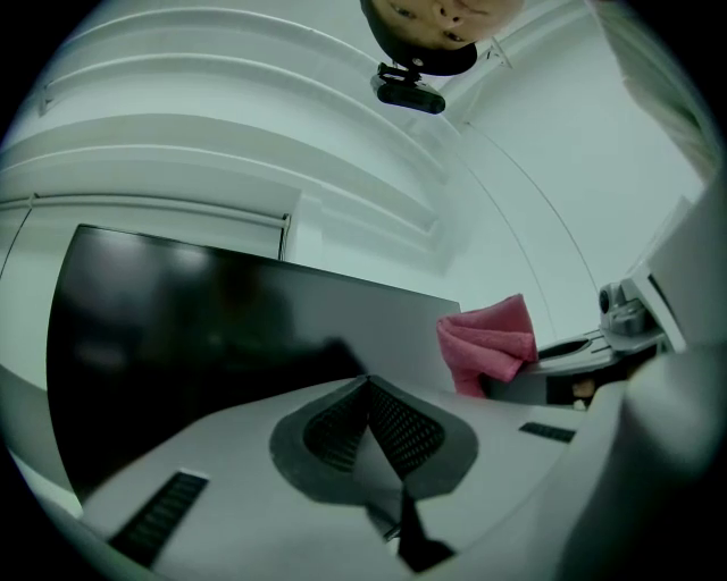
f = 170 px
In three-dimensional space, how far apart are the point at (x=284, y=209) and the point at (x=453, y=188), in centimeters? Approximately 112.3 cm
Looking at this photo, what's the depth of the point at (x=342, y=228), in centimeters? Approximately 70.2 cm
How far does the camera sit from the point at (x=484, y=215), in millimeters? Approximately 879 mm
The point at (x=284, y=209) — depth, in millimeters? Approximately 709 mm
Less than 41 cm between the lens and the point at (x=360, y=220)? No
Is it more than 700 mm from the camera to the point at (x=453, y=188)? Yes
